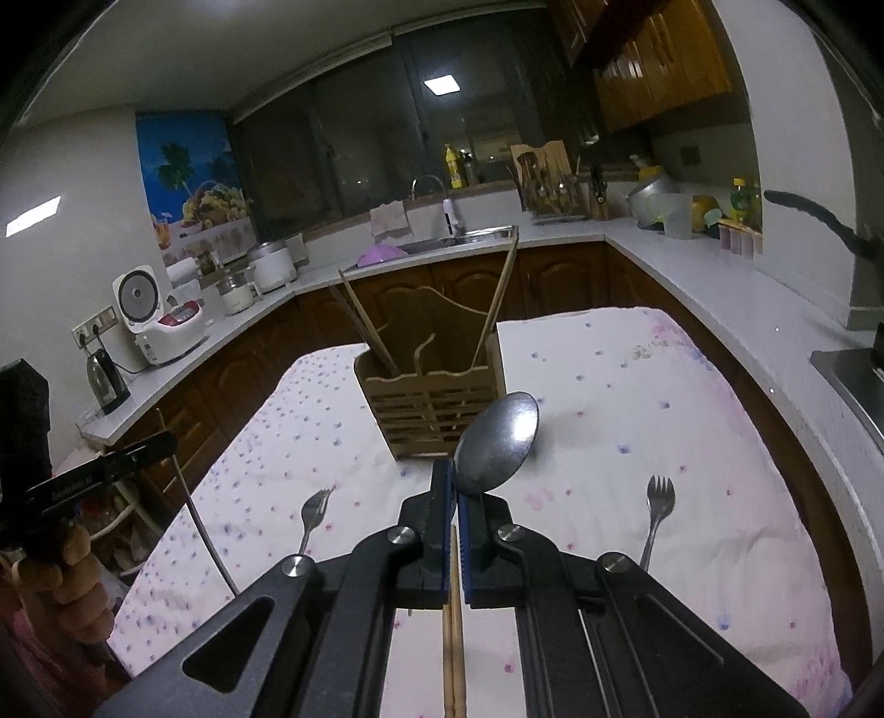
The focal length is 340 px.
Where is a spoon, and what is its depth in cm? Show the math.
Position in the image: (495, 444)
Edge pixels: (458, 491), (532, 396)
Span in pixels = sqrt((532 - 458)^2 + (491 - 396)^2) = 120 px
Physical span: about 3.8 cm
Depth = focal length * physical span / span in pixels = 340 * 3.8 / 120 = 10.8 cm
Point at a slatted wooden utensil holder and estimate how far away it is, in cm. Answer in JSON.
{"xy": [425, 407], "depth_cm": 35.9}
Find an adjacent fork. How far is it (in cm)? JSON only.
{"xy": [661, 492], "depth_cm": 26.9}
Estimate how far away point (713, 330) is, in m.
0.425
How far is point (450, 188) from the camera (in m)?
1.664
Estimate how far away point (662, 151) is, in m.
1.240
